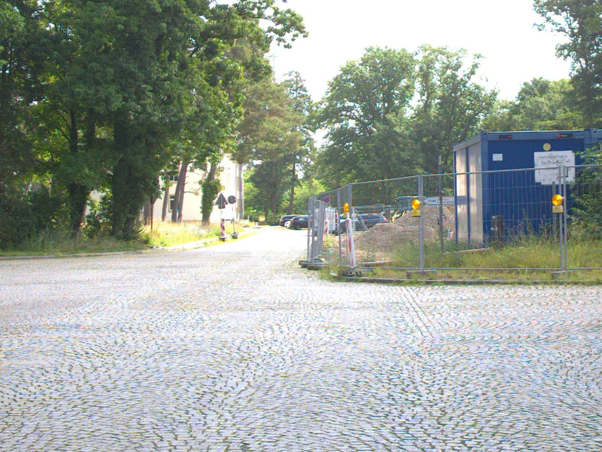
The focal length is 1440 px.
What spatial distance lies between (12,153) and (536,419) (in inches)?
2113

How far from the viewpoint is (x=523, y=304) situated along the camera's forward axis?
2177 centimetres

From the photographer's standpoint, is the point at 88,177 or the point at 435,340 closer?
the point at 435,340

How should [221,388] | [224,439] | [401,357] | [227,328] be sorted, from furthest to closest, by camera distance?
[227,328] > [401,357] > [221,388] > [224,439]

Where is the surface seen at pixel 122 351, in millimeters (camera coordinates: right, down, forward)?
(-1894, 1323, 15362)

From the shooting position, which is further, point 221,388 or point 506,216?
point 506,216

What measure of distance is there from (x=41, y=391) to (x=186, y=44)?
4928 centimetres

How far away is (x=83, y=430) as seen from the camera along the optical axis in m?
9.90

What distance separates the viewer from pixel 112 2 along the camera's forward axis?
6201 centimetres

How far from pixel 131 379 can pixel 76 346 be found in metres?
3.23

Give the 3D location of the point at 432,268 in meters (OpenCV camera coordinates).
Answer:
(2.59, 0.83, 28.32)

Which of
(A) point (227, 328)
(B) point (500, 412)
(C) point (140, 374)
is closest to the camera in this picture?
(B) point (500, 412)

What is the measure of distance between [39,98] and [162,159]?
6285 millimetres

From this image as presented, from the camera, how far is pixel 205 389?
40.2 ft

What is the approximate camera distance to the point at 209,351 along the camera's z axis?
15366 mm

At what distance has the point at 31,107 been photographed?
6237cm

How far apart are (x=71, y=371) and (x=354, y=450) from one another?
502 centimetres

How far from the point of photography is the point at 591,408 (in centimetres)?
1113

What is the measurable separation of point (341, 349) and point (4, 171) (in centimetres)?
4993

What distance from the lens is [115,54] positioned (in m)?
63.5

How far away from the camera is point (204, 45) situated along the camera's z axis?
6859cm

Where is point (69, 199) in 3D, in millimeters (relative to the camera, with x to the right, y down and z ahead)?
(-10510, -1176, 65516)
